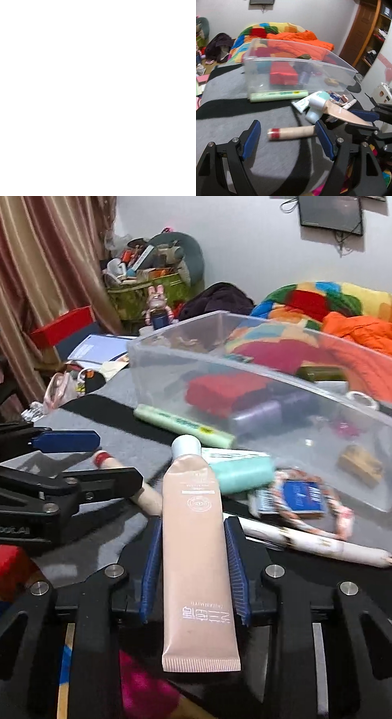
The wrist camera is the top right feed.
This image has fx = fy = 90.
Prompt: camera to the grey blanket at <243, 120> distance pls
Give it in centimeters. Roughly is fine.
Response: 12

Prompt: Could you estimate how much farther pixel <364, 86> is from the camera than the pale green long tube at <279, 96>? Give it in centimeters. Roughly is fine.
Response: 100

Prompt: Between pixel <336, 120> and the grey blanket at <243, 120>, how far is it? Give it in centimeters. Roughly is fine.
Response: 16

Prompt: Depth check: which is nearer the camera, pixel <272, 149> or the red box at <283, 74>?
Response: pixel <272, 149>

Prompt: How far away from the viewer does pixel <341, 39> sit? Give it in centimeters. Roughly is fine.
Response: 185

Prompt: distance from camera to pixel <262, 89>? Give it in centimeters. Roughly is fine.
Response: 15

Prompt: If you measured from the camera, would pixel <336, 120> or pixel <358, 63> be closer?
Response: pixel <336, 120>

